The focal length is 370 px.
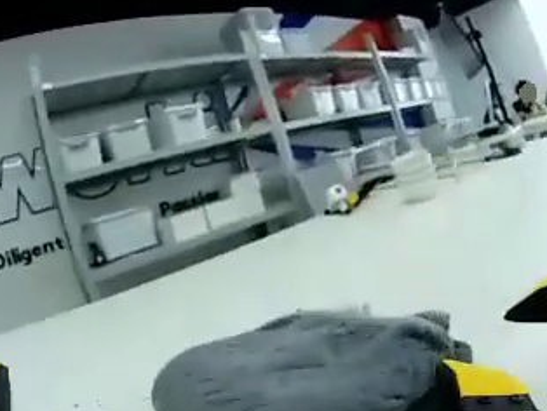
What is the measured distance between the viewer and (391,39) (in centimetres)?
469.5

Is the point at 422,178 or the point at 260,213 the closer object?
the point at 422,178

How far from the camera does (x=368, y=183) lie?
1212 mm

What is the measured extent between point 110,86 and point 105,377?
2189 millimetres

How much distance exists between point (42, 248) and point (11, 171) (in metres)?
0.59

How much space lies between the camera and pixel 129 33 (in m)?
2.70

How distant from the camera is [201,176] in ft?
9.49

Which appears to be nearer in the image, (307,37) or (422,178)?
(422,178)

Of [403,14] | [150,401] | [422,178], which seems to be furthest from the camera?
[403,14]

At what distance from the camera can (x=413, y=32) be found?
433.2 centimetres

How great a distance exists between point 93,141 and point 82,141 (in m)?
0.07

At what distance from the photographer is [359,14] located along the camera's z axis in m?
4.34

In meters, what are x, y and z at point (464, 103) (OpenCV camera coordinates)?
(2.835, -1.458, 4.764)

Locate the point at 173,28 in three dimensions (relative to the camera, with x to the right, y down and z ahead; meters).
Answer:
(-0.848, -1.582, 2.941)

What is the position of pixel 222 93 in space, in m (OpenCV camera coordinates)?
(-0.427, -0.970, 3.068)

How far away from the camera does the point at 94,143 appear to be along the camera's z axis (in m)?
2.02

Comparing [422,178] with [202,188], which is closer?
[422,178]

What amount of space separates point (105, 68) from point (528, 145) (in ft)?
9.29

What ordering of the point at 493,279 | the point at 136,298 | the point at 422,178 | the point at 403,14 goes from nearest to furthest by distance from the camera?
the point at 493,279 → the point at 136,298 → the point at 422,178 → the point at 403,14

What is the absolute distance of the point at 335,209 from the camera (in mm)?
1191

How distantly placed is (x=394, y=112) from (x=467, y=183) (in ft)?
8.73

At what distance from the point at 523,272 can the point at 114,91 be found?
99.20 inches

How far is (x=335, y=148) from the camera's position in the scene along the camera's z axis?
12.486 ft
